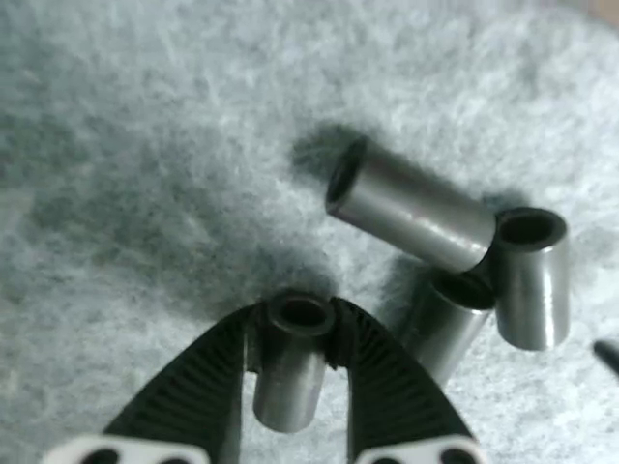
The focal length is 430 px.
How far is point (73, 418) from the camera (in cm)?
14.4
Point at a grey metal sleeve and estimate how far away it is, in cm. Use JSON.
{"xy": [529, 260], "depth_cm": 9.7}
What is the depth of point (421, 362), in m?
0.12
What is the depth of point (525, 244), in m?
0.10
